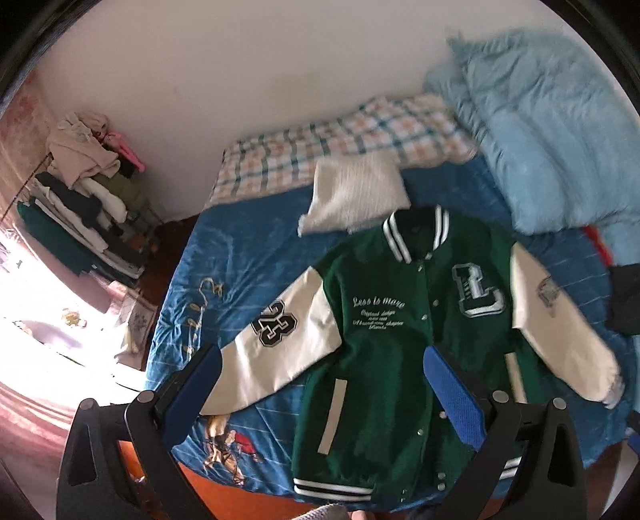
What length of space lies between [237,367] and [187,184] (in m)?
1.333

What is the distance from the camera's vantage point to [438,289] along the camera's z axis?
49.5cm

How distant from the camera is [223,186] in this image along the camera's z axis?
0.937 m

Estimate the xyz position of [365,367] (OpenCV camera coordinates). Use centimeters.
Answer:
(8.7, 18.5, 45.2)

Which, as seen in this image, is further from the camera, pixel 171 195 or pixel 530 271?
pixel 171 195

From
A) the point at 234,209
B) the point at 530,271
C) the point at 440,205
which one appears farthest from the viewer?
the point at 234,209

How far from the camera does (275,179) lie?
877mm

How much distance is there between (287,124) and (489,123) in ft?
2.989

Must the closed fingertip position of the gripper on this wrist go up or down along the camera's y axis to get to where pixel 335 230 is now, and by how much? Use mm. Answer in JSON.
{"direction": "up", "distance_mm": 150}

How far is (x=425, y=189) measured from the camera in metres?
0.644

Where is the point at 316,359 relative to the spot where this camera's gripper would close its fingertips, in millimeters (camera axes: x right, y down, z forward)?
(-10, 142, 349)

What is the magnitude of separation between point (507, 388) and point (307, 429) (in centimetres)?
39.6

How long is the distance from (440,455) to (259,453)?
36.3cm

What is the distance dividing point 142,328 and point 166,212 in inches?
34.48

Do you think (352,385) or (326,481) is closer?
(326,481)

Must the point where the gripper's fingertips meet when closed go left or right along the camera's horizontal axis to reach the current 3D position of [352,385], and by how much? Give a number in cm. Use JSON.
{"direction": "right", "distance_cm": 6.0}

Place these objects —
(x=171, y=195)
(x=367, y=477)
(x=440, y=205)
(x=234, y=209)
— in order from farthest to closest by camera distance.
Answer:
(x=171, y=195) → (x=234, y=209) → (x=440, y=205) → (x=367, y=477)

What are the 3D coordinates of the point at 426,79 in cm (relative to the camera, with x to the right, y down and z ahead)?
(47.4, -87.0, 77.6)

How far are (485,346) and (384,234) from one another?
350 mm

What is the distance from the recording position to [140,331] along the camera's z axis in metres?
1.218

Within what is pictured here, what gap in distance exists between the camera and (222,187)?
0.935 metres

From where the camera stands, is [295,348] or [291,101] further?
[291,101]

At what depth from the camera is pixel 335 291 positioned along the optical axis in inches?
21.80

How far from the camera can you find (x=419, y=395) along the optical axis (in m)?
0.390

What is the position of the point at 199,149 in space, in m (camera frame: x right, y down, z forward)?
(-0.691, -0.698, 1.146)

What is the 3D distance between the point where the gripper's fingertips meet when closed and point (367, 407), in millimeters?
363

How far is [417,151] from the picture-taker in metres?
0.712
